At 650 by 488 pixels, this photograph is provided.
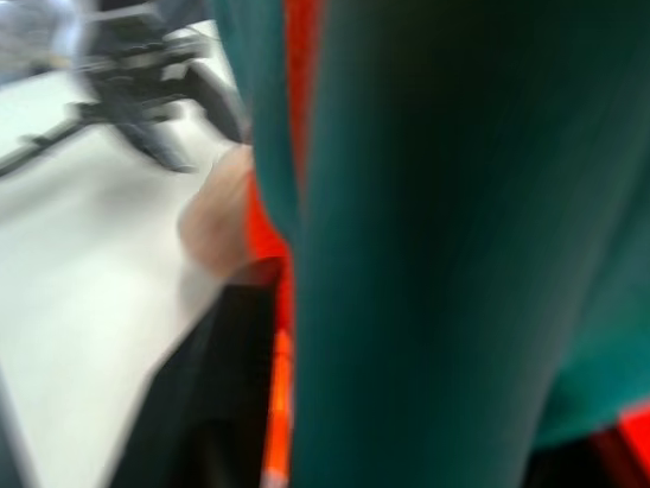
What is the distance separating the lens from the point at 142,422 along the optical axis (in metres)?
0.062

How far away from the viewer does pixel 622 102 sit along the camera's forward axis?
5.5 centimetres

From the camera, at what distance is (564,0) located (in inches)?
2.06

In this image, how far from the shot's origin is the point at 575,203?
57 mm

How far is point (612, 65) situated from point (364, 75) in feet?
0.093

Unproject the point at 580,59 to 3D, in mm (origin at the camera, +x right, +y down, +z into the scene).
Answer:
(29, -21, 53)

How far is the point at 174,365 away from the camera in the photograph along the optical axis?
0.068 m

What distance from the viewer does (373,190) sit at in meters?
0.060

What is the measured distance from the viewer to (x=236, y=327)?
0.072 meters

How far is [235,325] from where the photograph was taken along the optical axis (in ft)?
0.237

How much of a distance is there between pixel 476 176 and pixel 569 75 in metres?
0.015

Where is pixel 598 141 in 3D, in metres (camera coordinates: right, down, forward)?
(0.033, -0.012, 0.056)

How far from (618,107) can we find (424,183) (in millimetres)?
24

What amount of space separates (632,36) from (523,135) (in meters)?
0.016

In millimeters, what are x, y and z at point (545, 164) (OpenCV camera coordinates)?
(26, -9, 56)

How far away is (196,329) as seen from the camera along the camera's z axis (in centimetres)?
7.3

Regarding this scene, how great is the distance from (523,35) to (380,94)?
0.017 m
